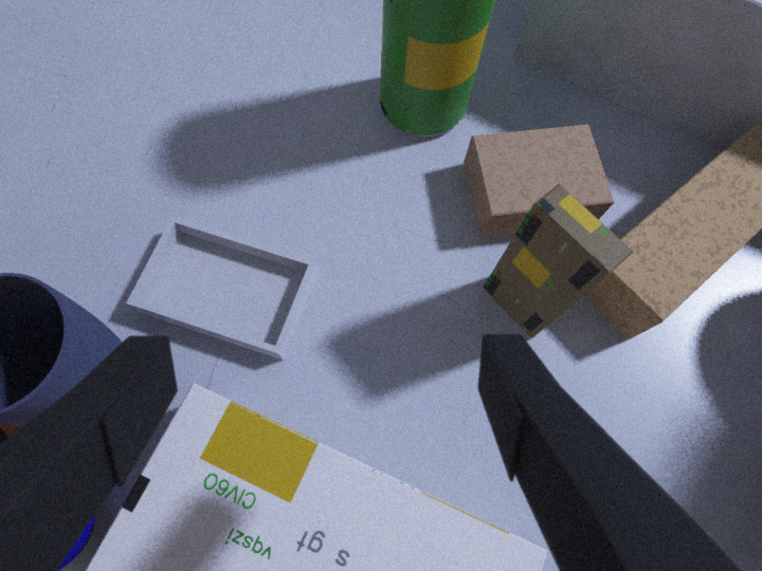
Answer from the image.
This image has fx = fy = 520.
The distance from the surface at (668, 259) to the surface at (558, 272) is 79 millimeters.
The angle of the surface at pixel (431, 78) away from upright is 0 deg.
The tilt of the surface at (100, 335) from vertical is 3 deg.
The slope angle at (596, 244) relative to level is 0 deg.
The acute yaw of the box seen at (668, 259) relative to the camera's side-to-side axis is 40 deg.
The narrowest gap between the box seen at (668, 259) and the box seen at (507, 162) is 16 millimeters.
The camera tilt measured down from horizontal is 70 deg.
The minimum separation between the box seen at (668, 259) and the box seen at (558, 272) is 25 millimeters.
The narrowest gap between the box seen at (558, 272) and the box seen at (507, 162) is 21 millimeters.
